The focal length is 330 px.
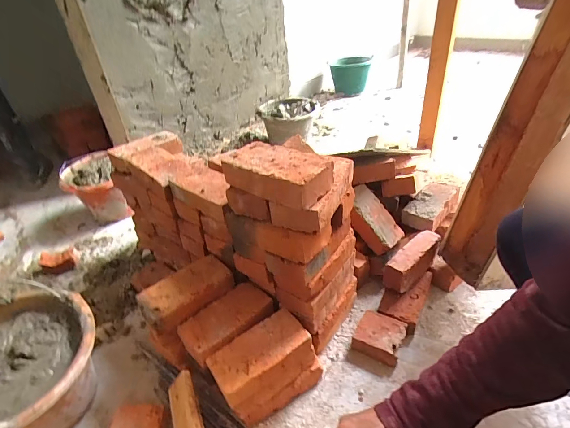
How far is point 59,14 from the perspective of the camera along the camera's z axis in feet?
3.054

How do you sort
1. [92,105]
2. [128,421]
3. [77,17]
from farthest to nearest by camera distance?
1. [92,105]
2. [77,17]
3. [128,421]

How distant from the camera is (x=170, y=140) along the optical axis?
0.796m

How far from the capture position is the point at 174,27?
1058 mm

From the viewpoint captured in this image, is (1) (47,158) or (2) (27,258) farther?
(1) (47,158)

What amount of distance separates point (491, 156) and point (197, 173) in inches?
21.69

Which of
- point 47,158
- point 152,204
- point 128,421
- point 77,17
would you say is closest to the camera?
point 128,421

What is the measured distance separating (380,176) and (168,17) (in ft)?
2.693

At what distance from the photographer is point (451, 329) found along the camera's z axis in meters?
0.674

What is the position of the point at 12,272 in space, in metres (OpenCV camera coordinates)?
(-0.736, 0.157, 0.901)

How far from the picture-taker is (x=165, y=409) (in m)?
0.563

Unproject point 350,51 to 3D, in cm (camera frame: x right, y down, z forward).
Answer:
(30.1, -75.1, 154.0)

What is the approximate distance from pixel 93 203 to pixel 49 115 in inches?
20.00

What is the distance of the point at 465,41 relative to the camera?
214.2cm

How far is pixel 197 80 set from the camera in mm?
1199

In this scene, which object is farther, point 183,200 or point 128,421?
point 183,200

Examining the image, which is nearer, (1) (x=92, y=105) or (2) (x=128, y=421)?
(2) (x=128, y=421)

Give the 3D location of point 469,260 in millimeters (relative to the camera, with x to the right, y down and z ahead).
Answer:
(387, 97, 699)

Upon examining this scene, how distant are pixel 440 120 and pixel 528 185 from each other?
764mm

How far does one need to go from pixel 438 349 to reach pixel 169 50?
1133 millimetres

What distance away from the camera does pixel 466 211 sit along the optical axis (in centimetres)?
68.3

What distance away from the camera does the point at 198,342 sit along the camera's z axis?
0.540 m

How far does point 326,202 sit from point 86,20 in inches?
35.40
